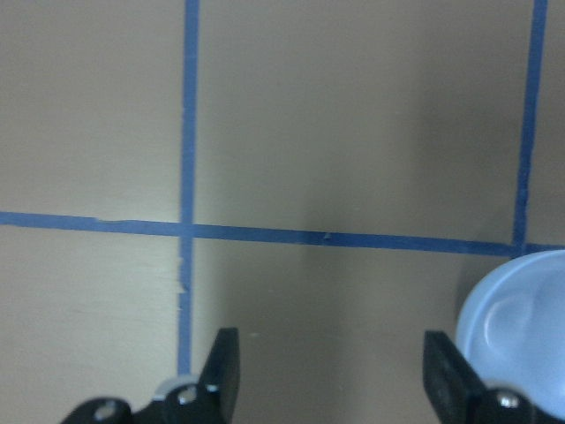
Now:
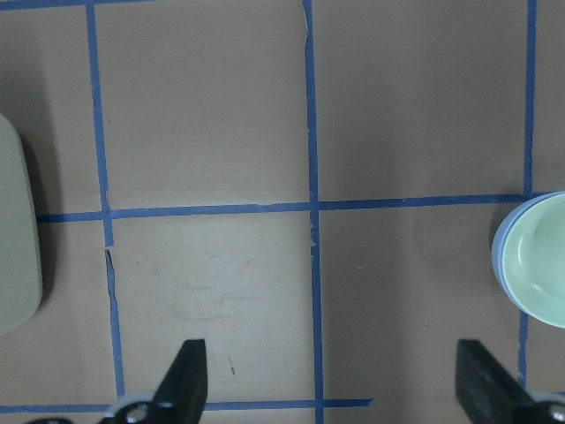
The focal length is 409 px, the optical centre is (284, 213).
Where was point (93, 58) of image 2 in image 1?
out of view
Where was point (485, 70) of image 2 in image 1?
[470, 46]
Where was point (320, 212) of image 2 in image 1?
[196, 240]
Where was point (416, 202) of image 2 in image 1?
[345, 241]
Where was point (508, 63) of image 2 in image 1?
[506, 39]
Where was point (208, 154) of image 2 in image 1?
[24, 129]
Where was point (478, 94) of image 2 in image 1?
[455, 82]
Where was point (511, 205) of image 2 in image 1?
[492, 260]
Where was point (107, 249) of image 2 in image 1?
out of view
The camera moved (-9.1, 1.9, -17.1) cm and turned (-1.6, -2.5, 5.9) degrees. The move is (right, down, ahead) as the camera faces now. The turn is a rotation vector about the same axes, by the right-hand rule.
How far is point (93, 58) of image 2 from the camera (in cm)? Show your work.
In image 1: out of view, so can't triangulate
Depth ≈ 46.3 cm
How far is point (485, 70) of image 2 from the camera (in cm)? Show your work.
In image 1: (470, 46)
Lens distortion: small
Without the rotation = (470, 46) rotated by (1.6, 2.5, -5.9) degrees = (475, 9)
Parallax in y = 9 − 70 = -61 px
Pixels from centre = 9 − 213 = -204 px
Depth = (focal length × move down − pixels from centre × move ahead) ÷ parallax = (409 × 1.9 − (-204) × (-17.1)) ÷ (-61) = (777.1 − 3488.4) ÷ (-61) = -2711.3 ÷ (-61) = 44.4 cm
